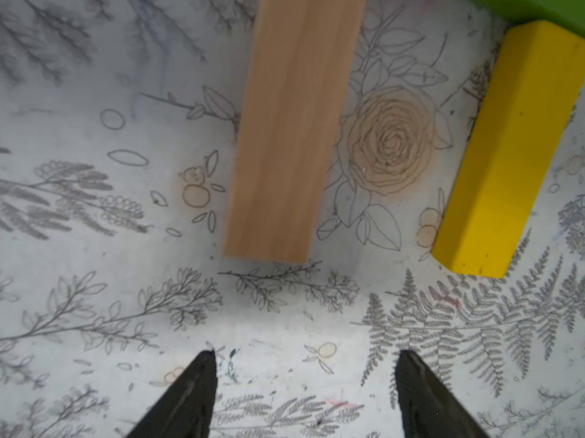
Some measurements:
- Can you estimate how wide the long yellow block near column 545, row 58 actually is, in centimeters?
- 3.2 cm
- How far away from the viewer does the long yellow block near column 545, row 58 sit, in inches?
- 4.0 in
